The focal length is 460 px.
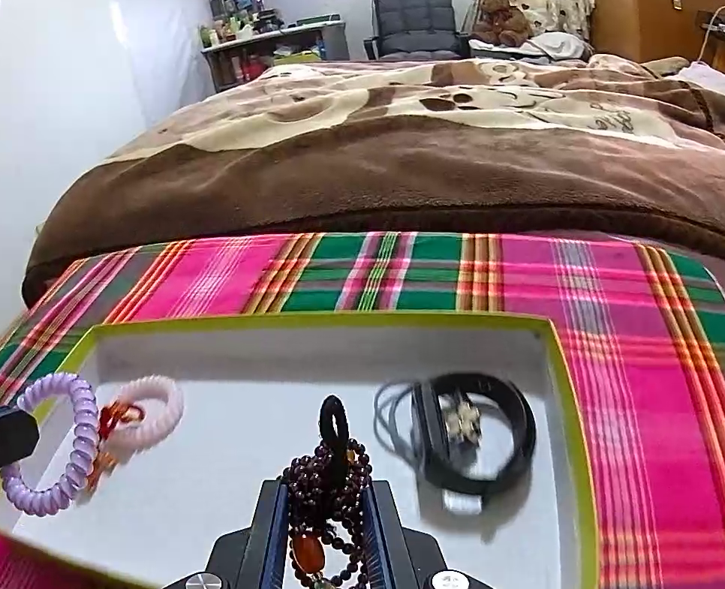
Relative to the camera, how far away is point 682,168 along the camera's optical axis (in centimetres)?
61.7

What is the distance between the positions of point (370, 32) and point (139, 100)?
4.701ft

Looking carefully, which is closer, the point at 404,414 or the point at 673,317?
the point at 404,414

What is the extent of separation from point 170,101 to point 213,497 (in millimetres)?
2396

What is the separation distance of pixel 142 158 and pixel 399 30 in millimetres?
2125

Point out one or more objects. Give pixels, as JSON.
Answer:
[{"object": "purple coil bracelet", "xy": [83, 432]}, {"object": "black band", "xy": [475, 432]}, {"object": "dark purple bead string", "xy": [331, 476]}, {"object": "pink coil bracelet", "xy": [157, 414]}]

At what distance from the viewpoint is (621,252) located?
32.0 cm

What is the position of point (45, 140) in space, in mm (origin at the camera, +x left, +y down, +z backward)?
(1149, -642, -1373)

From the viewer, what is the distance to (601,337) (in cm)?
25.1

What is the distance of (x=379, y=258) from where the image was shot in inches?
13.57

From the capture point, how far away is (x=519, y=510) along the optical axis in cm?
16.9

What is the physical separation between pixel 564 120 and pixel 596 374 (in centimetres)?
80.3

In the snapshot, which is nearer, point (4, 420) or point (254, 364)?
point (4, 420)

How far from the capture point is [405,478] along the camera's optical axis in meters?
0.188

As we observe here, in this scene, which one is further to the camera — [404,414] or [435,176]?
[435,176]

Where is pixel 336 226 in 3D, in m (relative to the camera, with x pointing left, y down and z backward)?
(0.036, -0.098, -0.662)

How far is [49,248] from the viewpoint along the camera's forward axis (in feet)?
2.477

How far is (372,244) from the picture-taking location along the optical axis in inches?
14.18
